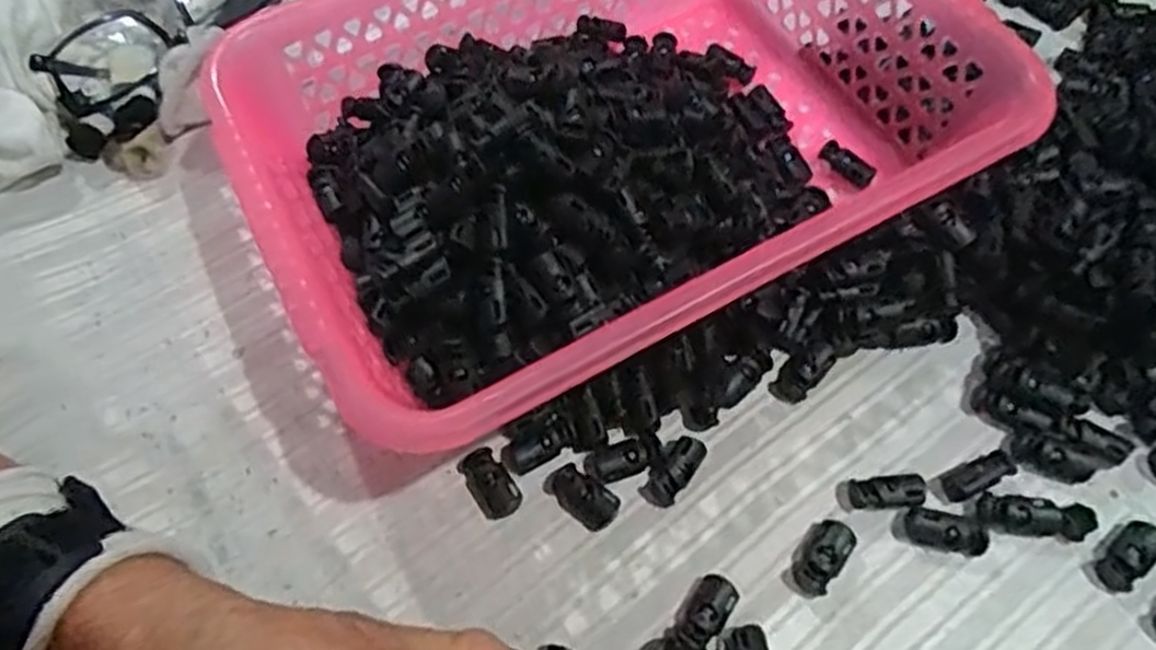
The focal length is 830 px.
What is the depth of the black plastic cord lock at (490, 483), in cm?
32.6
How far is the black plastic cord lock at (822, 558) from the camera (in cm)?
30.7
